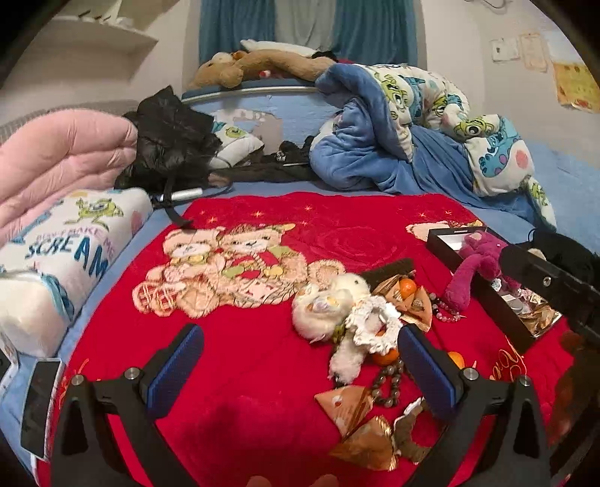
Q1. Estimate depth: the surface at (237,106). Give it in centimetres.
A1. About 106.1 centimetres

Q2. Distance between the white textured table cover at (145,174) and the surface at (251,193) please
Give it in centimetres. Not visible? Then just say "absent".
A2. absent

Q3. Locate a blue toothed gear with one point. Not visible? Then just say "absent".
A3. absent

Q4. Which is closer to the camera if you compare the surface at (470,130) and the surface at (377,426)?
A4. The surface at (377,426)

